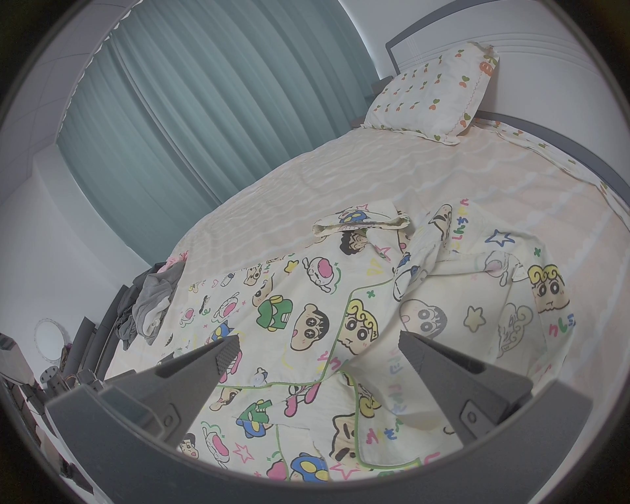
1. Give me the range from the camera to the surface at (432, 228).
From the viewpoint of this photo, the surface at (432, 228) is 13.3 cm away.
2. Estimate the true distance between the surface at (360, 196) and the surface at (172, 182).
The vector from the surface at (360, 196) to the surface at (172, 182) has a length of 177.7 cm.
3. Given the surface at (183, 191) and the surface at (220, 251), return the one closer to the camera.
In the comparison between the surface at (183, 191) and the surface at (220, 251), the closer to the camera is the surface at (220, 251).
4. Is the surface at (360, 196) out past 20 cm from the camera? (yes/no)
yes
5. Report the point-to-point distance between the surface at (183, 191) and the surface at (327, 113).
Straight-line distance, the surface at (183, 191) to the surface at (327, 113): 144.6 cm.
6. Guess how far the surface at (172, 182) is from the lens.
The scene depth at the surface at (172, 182) is 123.5 cm.
